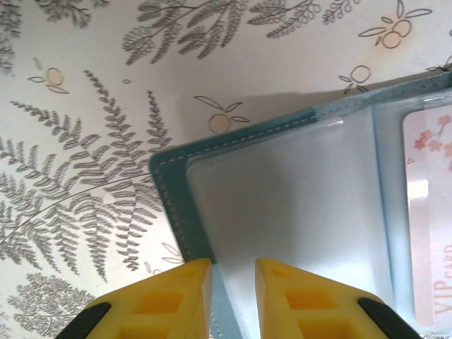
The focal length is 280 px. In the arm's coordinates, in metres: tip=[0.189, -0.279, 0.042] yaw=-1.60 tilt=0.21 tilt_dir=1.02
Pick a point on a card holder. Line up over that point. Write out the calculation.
Card holder: at (301, 188)
Going straight down, the gripper lands at: (241, 239)
Error right in the image ≈ 0.022 m
Error up in the image ≈ 0.023 m
Image right, in the arm's axes = (cos(yaw), sin(yaw)) = (cos(-1.60), sin(-1.60)) = (-0.029, -1.000)
Image up, in the arm's axes = (-sin(yaw), cos(yaw)) = (1.000, -0.029)
Move = error right × image right + error up × image up = 0.022 × (-0.029, -1.000) + 0.023 × (1.000, -0.029) = (0.022, -0.023) m
Goal = tip + move = (0.189, -0.279) + (0.022, -0.023) = (0.211, -0.302) m
Length of the move = √(0.022² + (-0.023)²) = 0.032 m
Lined up already (within 0.02 m)? 0.032 ≥ 0.02, so no
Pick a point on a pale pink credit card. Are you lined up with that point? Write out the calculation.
Pale pink credit card: at (427, 128)
Going straight down, the gripper lands at: (241, 239)
Error right in the image ≈ 0.058 m
Error up in the image ≈ 0.047 m
Image right, in the arm's axes = (cos(yaw), sin(yaw)) = (cos(-1.60), sin(-1.60)) = (-0.029, -1.000)
Image up, in the arm's axes = (-sin(yaw), cos(yaw)) = (1.000, -0.029)
Move = error right × image right + error up × image up = 0.058 × (-0.029, -1.000) + 0.047 × (1.000, -0.029) = (0.045, -0.059) m
Goal = tip + move = (0.189, -0.279) + (0.045, -0.059) = (0.234, -0.338) m
Length of the move = √(0.045² + (-0.059)²) = 0.074 m
Lined up (within 0.02 m)? 0.074 ≥ 0.02, so no
